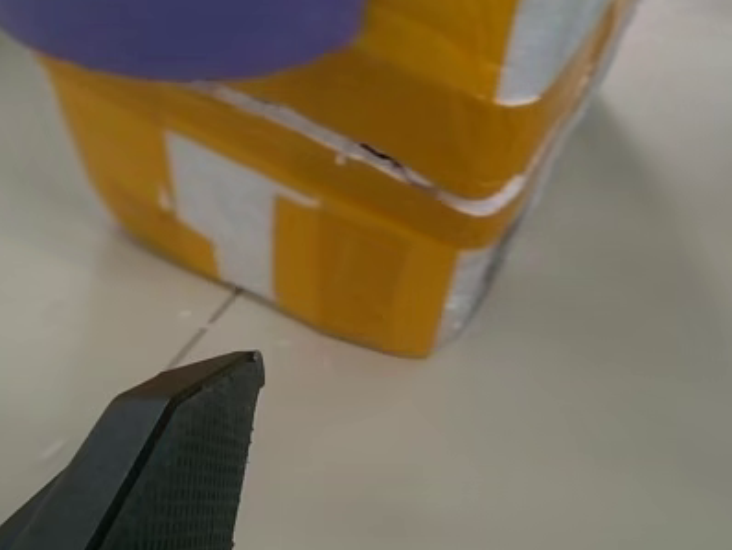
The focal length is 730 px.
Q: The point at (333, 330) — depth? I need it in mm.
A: 275
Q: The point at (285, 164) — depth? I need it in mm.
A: 216
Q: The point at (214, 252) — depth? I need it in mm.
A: 271
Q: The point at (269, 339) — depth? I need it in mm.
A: 276
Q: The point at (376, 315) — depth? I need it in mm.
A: 259
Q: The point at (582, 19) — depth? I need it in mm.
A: 172
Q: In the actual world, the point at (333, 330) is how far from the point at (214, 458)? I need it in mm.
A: 191
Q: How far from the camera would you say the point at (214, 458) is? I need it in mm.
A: 84
